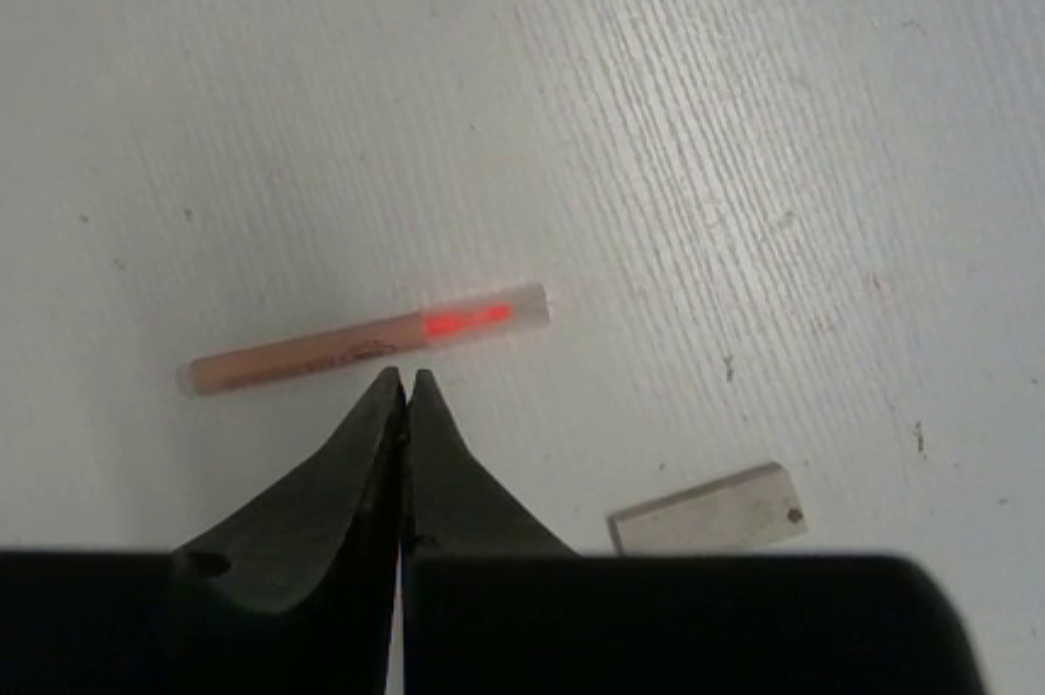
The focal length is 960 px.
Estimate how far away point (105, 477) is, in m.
0.312
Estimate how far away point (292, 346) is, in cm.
30.2
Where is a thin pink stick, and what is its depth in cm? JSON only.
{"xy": [363, 341], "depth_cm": 29.8}
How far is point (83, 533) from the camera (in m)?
0.314
